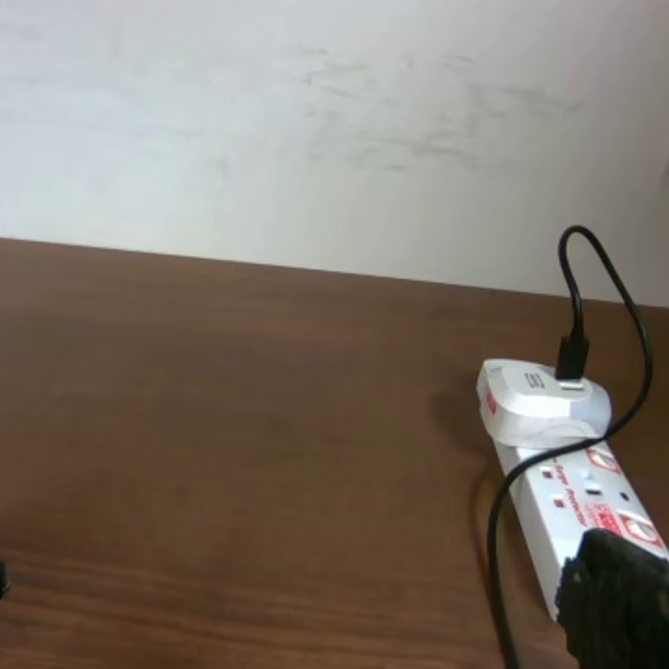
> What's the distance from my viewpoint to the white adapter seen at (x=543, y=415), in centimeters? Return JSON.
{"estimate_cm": 34.6}
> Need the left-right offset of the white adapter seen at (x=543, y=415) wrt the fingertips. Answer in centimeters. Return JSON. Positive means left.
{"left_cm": -14.5}
